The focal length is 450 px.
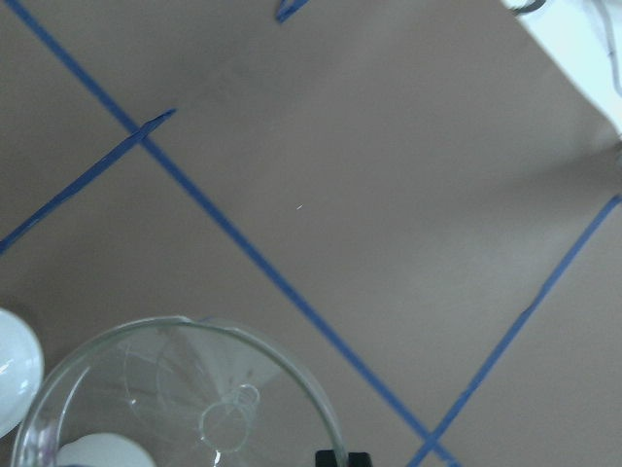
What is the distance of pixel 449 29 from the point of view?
1.376 feet

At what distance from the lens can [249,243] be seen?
0.376m

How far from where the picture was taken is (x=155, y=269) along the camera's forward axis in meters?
0.364

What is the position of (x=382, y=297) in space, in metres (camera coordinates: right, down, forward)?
(0.061, 0.052, 0.387)

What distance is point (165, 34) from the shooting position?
384 millimetres

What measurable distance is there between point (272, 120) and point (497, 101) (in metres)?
0.210

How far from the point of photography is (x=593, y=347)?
41.0 cm

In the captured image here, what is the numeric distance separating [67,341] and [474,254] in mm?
345

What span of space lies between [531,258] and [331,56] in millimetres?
255

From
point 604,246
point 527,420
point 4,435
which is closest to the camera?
point 4,435

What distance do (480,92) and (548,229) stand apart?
14.0 centimetres

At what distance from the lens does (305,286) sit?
1.242ft

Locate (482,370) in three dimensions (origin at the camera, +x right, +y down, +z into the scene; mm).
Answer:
(149, 117, 394)

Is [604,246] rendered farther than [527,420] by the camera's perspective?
Yes

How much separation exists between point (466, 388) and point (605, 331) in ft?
0.474

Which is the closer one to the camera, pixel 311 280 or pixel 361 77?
pixel 311 280

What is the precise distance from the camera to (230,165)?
38.0 cm

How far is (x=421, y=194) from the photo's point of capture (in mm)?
400

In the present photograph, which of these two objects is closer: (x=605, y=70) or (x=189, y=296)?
(x=189, y=296)

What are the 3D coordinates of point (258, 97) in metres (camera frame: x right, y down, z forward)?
(-0.046, -0.119, 0.389)

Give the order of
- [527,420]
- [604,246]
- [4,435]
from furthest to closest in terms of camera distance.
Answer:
[604,246]
[527,420]
[4,435]

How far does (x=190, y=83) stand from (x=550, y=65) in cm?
33.5

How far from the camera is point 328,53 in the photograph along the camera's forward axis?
40.2 cm
